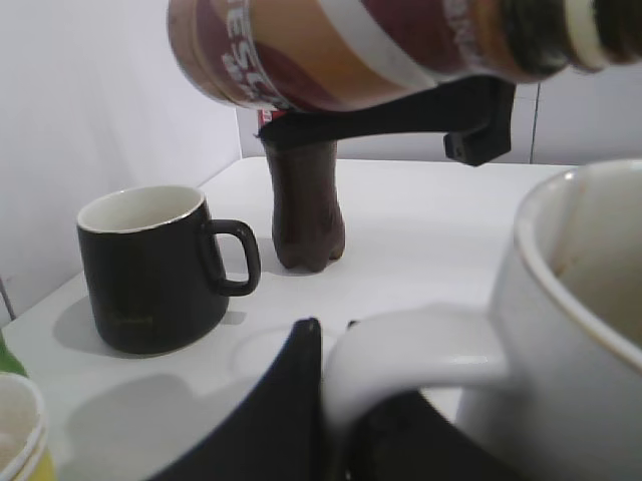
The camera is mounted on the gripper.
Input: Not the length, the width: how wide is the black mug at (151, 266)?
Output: ~4.3 inches
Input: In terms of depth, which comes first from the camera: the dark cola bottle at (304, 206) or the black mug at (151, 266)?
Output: the black mug
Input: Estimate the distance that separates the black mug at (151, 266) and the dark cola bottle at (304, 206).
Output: ~5.1 inches
